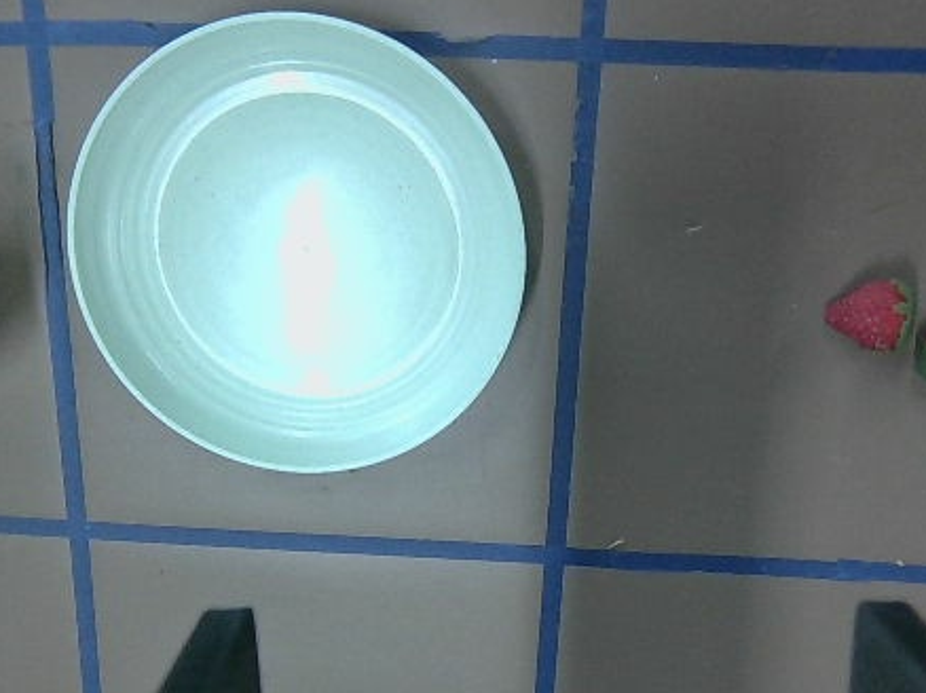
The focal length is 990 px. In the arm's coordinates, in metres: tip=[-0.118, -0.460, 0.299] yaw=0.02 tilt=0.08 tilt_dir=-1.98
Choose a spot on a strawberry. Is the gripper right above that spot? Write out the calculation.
Strawberry: at (876, 313)
Where the gripper would land: (543, 289)
Error right in the image ≈ 0.140 m
Error up in the image ≈ -0.008 m
Image right, in the arm's axes = (cos(yaw), sin(yaw)) = (cos(0.02), sin(0.02)) = (1.000, 0.020)
Image up, in the arm's axes = (-sin(yaw), cos(yaw)) = (-0.020, 1.000)
Move = error right × image right + error up × image up = 0.140 × (1.000, 0.020) + (-0.008) × (-0.020, 1.000) = (0.140, -0.005) m
New position = tip + move = (-0.118, -0.460) + (0.140, -0.005) = (0.022, -0.465) m
Distance to move = √(0.140² + (-0.005)²) = 0.140 m
Lined up (within 0.02 m)? 0.140 ≥ 0.02, so no
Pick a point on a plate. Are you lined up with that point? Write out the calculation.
Plate: at (299, 241)
Where the gripper would land: (543, 289)
Error right in the image ≈ -0.108 m
Error up in the image ≈ 0.024 m
Image right, in the arm's axes = (cos(yaw), sin(yaw)) = (cos(0.02), sin(0.02)) = (1.000, 0.020)
Image up, in the arm's axes = (-sin(yaw), cos(yaw)) = (-0.020, 1.000)
Move = error right × image right + error up × image up = -0.108 × (1.000, 0.020) + 0.024 × (-0.020, 1.000) = (-0.108, 0.022) m
New position = tip + move = (-0.118, -0.460) + (-0.108, 0.022) = (-0.226, -0.438) m
Distance to move = √((-0.108)² + 0.022²) = 0.110 m
Lined up (within 0.02 m)? 0.110 ≥ 0.02, so no
